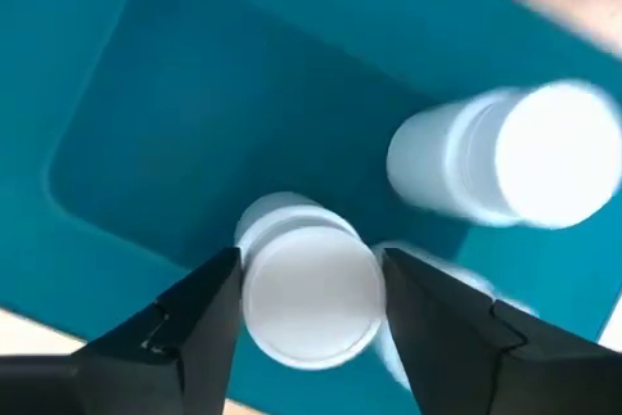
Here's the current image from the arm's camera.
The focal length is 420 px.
Tell me how far the end effector's fingertips are from the white pill bottle located at <309, 291>. Measure in cm. 0.8 centimeters
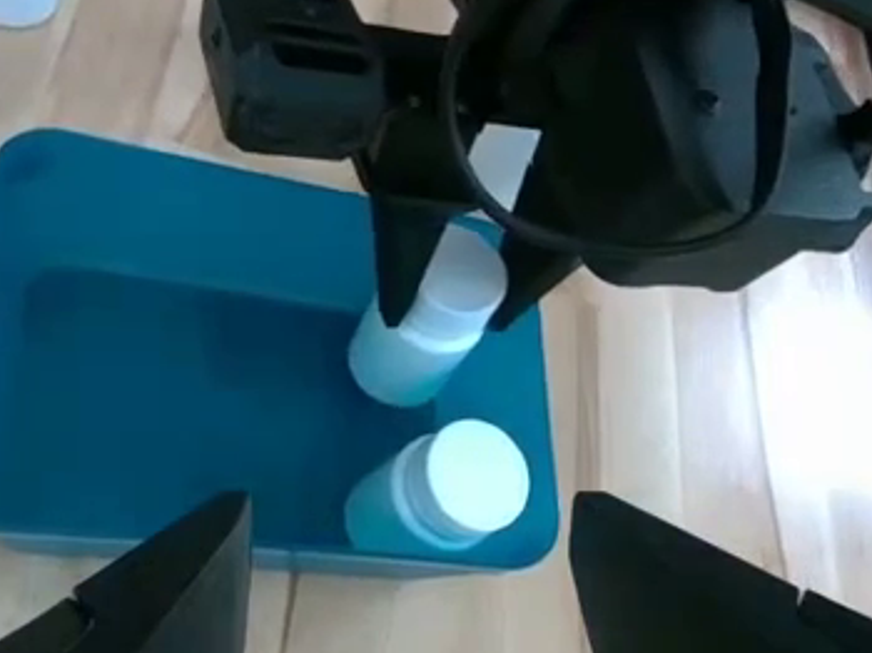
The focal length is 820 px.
Tell me how far the end effector's fingertips are from the basket located at <100, 362>. Measure in cm. 21.8 centimeters
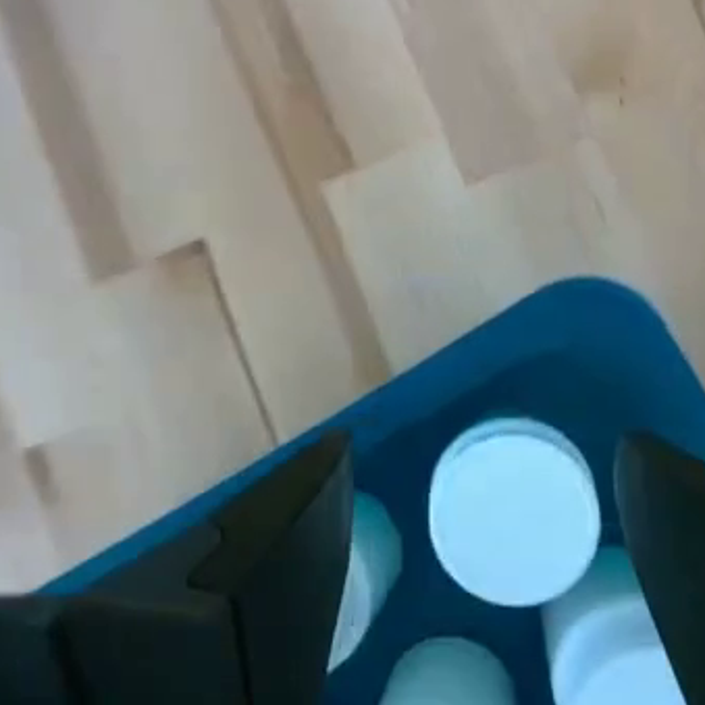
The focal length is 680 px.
Tell me how far the end effector's fingertips are from the mid-bench basket located at <577, 312>. Measure in cm. 11.2 centimeters
